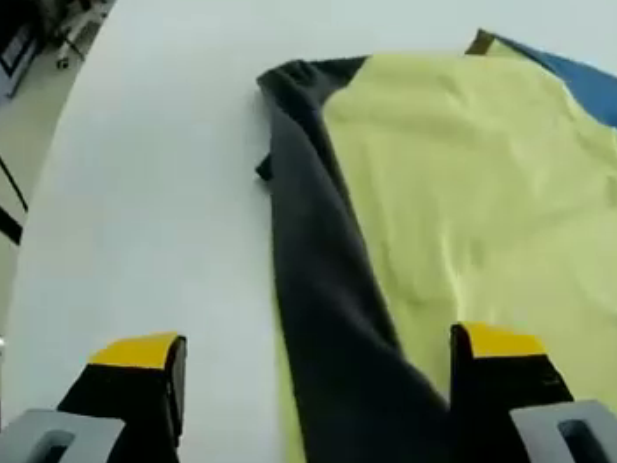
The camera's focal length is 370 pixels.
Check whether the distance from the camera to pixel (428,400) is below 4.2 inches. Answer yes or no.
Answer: No
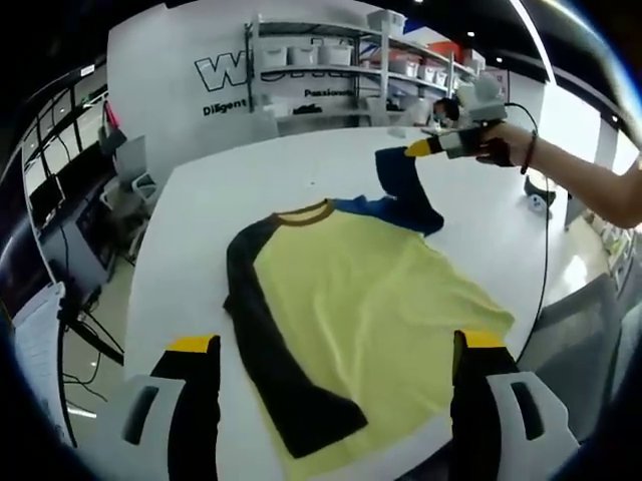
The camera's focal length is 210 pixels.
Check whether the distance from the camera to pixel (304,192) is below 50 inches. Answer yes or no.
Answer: Yes
